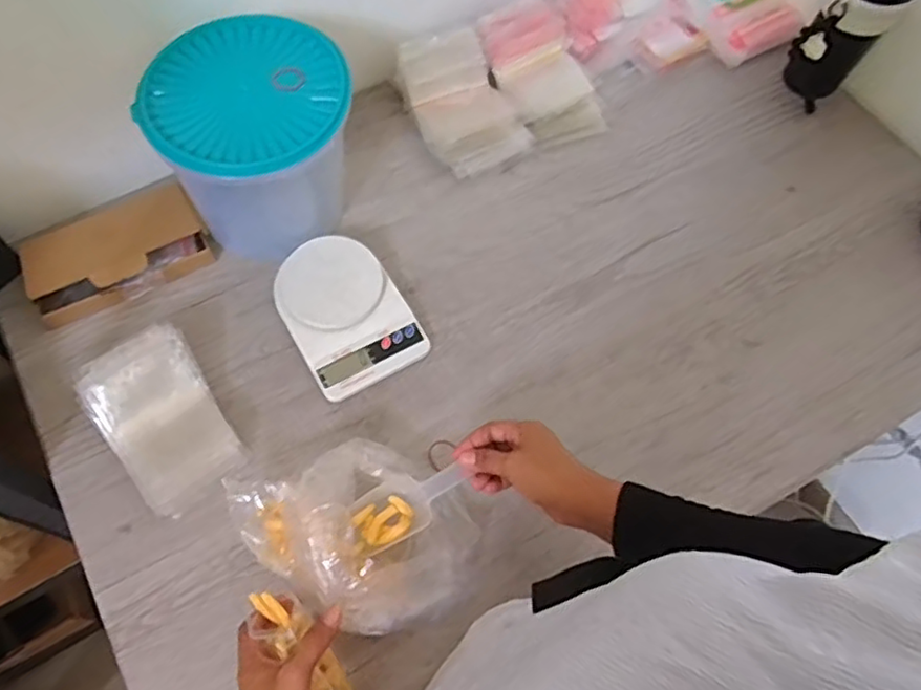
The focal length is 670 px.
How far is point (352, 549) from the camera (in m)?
0.57
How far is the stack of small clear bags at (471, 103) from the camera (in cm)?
85.4
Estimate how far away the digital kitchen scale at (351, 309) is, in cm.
75.3
